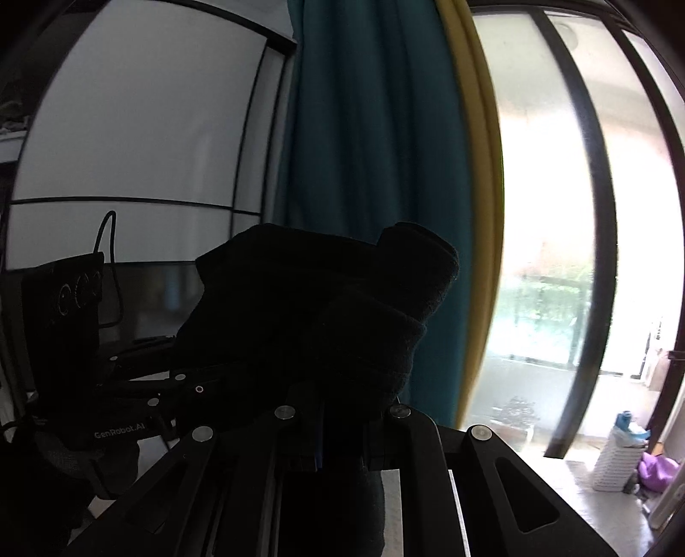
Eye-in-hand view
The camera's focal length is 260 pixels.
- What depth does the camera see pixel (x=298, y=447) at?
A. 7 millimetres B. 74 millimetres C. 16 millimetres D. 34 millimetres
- B
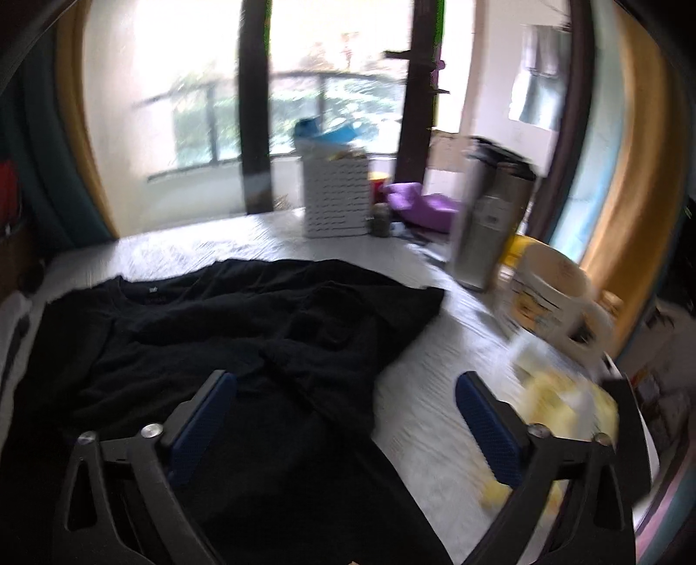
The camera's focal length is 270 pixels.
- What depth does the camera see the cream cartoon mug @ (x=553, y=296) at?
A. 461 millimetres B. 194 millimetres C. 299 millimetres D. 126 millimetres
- B
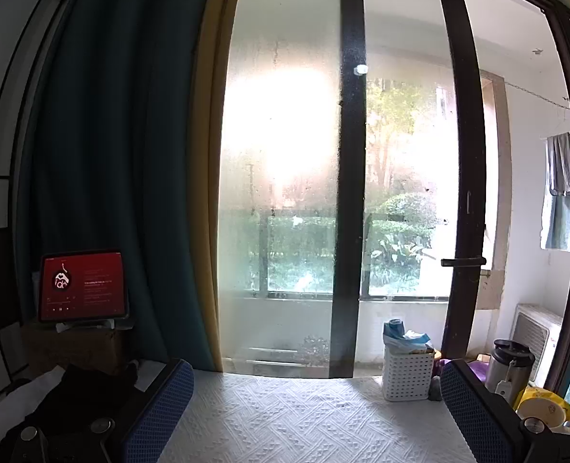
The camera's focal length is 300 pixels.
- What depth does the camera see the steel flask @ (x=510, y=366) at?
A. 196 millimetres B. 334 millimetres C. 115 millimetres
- B
